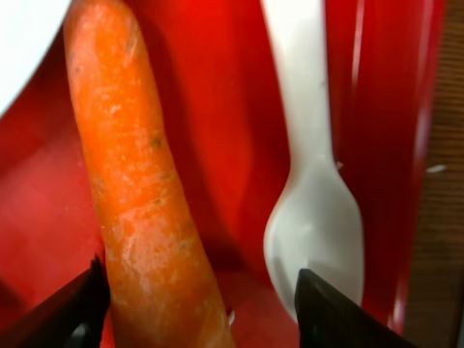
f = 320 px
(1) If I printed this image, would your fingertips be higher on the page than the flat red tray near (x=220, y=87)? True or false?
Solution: False.
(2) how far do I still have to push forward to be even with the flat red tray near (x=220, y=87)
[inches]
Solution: 1 in.
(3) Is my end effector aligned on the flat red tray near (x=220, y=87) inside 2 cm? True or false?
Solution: False.
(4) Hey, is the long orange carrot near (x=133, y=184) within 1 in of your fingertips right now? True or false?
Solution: False.
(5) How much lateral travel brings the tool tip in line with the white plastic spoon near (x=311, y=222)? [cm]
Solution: 3 cm right.
